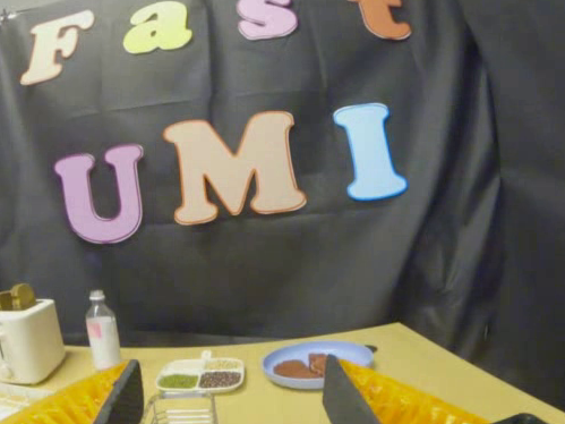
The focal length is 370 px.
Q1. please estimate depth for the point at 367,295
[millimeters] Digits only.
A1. 933

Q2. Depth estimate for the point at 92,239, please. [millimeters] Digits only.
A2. 952

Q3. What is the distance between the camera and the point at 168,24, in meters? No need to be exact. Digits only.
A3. 1.02

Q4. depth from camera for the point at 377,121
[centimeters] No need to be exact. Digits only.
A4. 100

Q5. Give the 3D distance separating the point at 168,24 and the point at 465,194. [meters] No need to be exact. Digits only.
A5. 1.08

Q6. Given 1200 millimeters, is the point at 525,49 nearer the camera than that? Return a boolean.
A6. True

